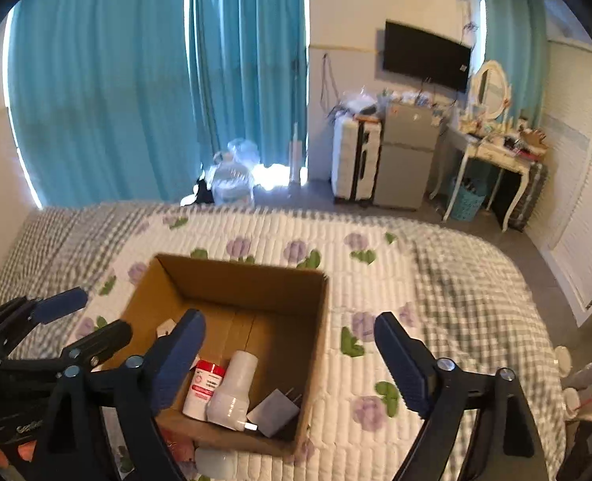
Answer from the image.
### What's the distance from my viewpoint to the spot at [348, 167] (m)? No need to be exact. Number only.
1.6

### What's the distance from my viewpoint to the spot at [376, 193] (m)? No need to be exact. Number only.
1.7

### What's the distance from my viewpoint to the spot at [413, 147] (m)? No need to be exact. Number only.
1.5

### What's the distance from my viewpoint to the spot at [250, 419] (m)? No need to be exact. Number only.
0.2

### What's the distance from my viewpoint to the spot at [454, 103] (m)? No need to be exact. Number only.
1.5

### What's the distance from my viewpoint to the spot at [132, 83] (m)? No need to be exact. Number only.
0.9

